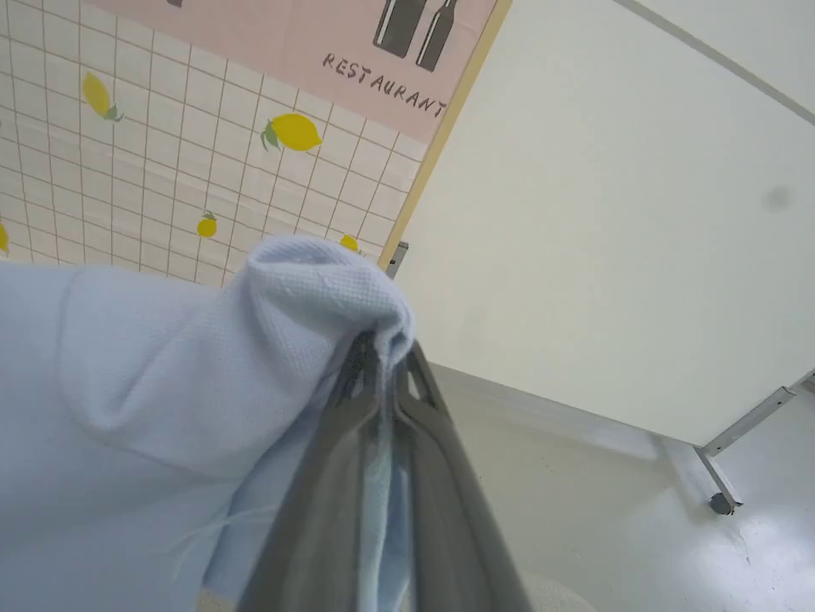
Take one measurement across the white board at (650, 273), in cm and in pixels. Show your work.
Real size ≈ 81.2 cm
Edge pixels: (586, 409), (742, 82)
Apparent size = √((742 - 586)² + (409 - 82)²) = 362 px
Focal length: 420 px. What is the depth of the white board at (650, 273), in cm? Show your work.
Depth = focal length × real size / apparent size = 420 × 81.2 / 362 = 94.2 cm
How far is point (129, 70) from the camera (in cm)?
56.3
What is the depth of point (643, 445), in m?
1.266
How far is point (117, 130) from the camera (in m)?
0.609
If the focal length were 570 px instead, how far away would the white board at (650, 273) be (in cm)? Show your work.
Depth = focal length × real size / apparent size = 570 × 81.2 / 362 = 127.9 cm
